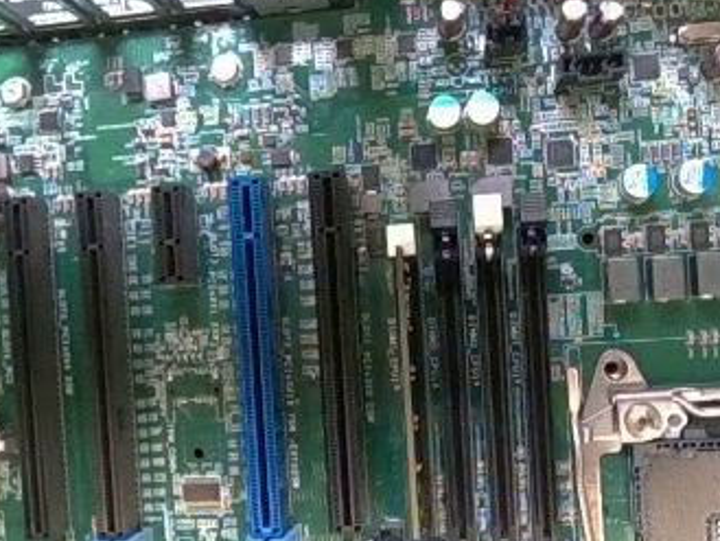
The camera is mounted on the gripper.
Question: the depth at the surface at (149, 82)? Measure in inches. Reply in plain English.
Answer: In this image, the depth of the surface at (149, 82) is roughly 8.9 in.

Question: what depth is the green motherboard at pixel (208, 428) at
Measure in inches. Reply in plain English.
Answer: The green motherboard at pixel (208, 428) sits 8.8 in from the camera.

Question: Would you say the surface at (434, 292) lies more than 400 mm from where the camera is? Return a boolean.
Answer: False

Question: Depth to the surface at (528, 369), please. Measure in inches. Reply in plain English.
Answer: The camera is separated from the surface at (528, 369) by 8.3 in.

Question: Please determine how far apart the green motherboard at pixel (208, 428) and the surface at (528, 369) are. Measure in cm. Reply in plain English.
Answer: The distance of the green motherboard at pixel (208, 428) from the surface at (528, 369) is about 8.3 cm.

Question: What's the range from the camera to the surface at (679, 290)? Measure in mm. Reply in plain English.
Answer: The surface at (679, 290) lies at roughly 205 mm from the camera.

